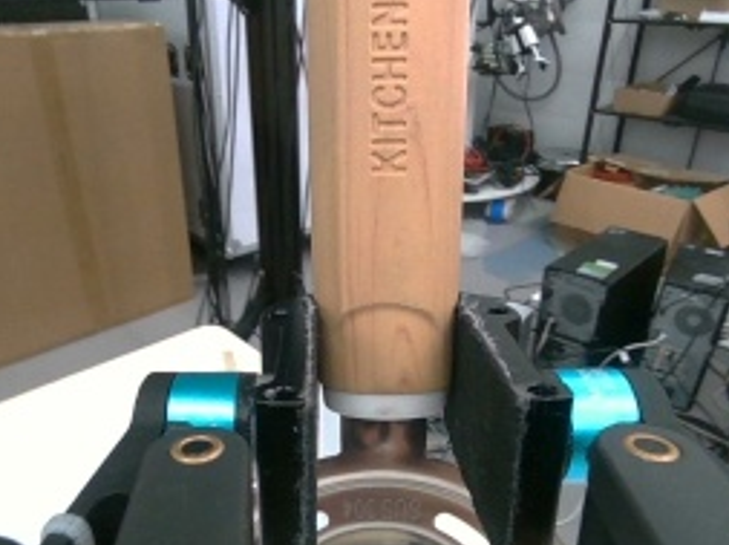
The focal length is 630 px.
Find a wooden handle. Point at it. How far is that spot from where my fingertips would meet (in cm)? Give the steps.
Where the fingertips would meet: pixel (368, 361), depth ≈ 11.2 cm
Wooden handle: pixel (384, 24), depth ≈ 9.0 cm
Ahead = object depth - fingertip depth = 9.0 - 11.2 = -2.2 cm
Right of the fingertips ≈ 0.1 cm
Down from the fingertips ≈ -5.0 cm
Distance = √(ahead² + right² + down²) = √((-2.2)² + 0.1² + (-5.0)²) = 5.5 cm
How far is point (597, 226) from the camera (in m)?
2.411
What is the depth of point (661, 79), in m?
2.782
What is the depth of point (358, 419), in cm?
10.3
